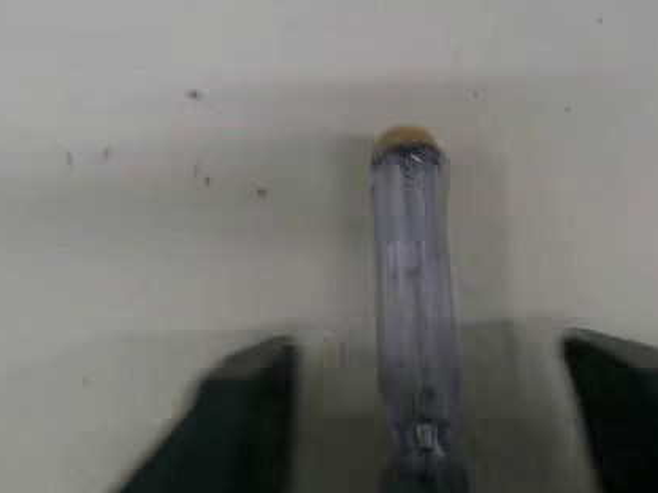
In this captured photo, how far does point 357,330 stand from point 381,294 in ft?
0.035

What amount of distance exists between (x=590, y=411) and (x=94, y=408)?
8.1 cm

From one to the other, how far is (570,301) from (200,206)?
7.5 cm

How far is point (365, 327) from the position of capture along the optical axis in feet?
0.372

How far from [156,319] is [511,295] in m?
0.066

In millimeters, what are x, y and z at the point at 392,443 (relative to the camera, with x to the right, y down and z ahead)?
(11, 33, 102)

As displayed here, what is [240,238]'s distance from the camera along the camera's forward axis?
0.124 meters

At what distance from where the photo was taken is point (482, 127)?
0.447 ft

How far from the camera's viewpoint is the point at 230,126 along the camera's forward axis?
0.139 m

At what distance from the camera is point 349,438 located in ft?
0.336

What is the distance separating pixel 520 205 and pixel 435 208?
2.5cm

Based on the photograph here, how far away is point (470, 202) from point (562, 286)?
2.5cm

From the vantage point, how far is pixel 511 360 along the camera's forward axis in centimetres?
10.9

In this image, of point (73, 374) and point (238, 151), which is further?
point (238, 151)

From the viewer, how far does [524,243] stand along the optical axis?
0.398 feet

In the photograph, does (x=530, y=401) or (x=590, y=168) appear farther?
(x=590, y=168)

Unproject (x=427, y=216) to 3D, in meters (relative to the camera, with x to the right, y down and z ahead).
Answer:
(0.017, -0.005, 0.109)

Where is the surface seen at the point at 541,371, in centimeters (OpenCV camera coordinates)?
(3.8, 2.2, 10.8)

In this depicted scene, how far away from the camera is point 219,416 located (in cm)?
7.9

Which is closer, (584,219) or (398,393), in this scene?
(398,393)

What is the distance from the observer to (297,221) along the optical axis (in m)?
0.126
